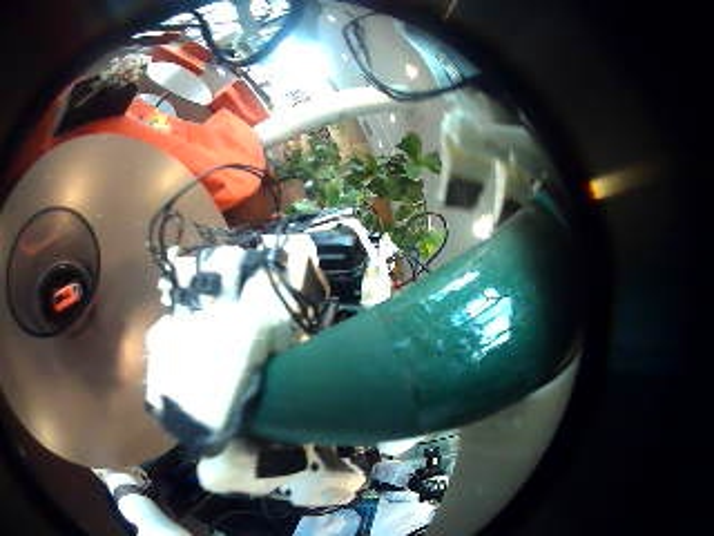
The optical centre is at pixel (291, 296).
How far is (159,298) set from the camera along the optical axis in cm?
36.3

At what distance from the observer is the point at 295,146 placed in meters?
2.700

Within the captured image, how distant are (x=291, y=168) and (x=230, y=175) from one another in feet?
6.480

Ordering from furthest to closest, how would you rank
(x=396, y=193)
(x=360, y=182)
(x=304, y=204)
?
(x=360, y=182) → (x=396, y=193) → (x=304, y=204)

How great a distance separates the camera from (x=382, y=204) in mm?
2667

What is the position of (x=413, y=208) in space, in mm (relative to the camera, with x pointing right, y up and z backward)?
(1268, 907, -1324)

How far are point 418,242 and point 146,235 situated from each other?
2.161m

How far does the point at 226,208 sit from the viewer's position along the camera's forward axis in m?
1.408

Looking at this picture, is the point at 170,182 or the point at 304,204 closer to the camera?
the point at 170,182

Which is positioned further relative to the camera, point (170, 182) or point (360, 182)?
point (360, 182)

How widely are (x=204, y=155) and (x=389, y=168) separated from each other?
5.211 ft

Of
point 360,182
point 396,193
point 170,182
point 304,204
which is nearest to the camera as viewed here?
point 170,182

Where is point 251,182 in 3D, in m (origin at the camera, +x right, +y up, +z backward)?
(-0.411, 1.233, -1.536)

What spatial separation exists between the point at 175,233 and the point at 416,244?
2.066 meters

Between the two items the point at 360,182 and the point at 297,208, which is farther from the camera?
the point at 360,182

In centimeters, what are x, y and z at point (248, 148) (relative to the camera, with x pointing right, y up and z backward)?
(-49.9, 182.7, -157.4)

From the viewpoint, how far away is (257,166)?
1.706 metres

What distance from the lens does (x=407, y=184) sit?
1.087 meters

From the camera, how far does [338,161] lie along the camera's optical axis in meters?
1.725

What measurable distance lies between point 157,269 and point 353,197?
1144 mm

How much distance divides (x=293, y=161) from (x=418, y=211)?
2.445m

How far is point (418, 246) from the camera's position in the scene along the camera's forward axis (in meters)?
1.526

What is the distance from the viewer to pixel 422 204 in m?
1.315
